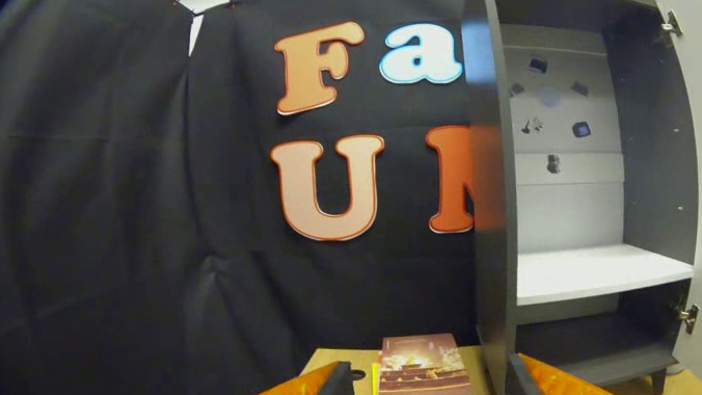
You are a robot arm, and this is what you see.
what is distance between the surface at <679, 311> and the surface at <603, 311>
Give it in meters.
The distance of the surface at <679, 311> from the surface at <603, 311> is about 0.259 meters.
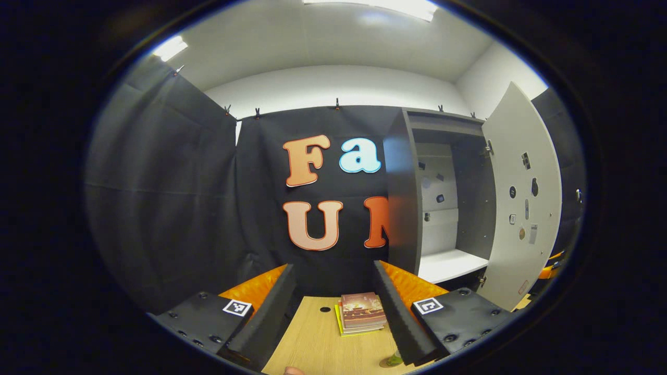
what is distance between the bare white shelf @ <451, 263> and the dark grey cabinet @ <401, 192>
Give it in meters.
The distance of the bare white shelf @ <451, 263> from the dark grey cabinet @ <401, 192> is about 0.417 meters.
